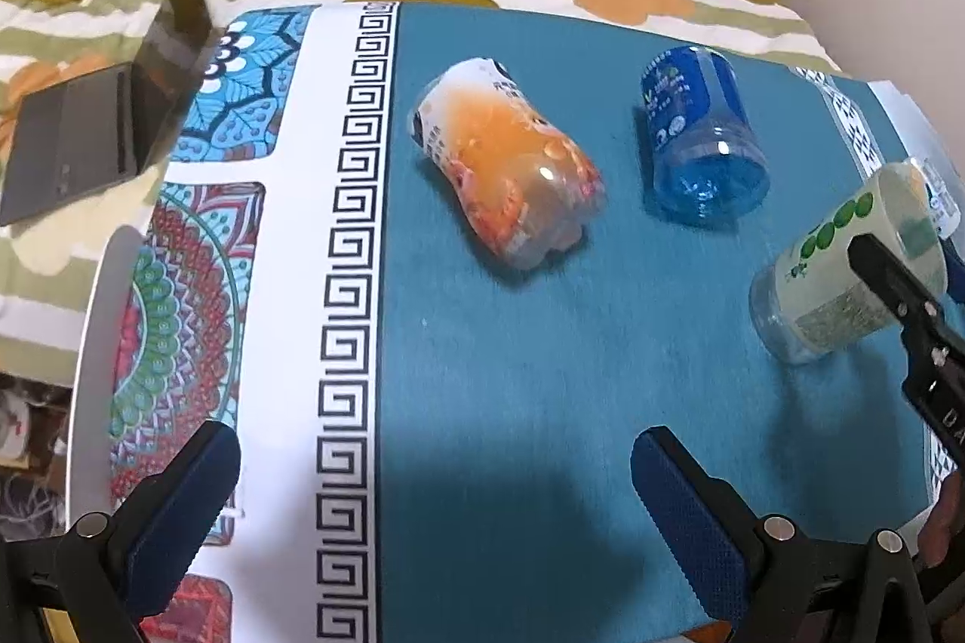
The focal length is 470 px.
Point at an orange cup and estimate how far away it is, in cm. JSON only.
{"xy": [509, 164], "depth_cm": 17.7}
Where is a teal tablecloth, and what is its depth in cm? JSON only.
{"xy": [502, 398], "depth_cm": 19.8}
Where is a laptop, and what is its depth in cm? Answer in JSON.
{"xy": [102, 118], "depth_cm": 48.4}
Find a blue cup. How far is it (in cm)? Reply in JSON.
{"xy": [702, 133], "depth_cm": 18.8}
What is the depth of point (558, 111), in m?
0.258
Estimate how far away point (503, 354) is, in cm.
20.5
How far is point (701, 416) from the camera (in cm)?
19.6
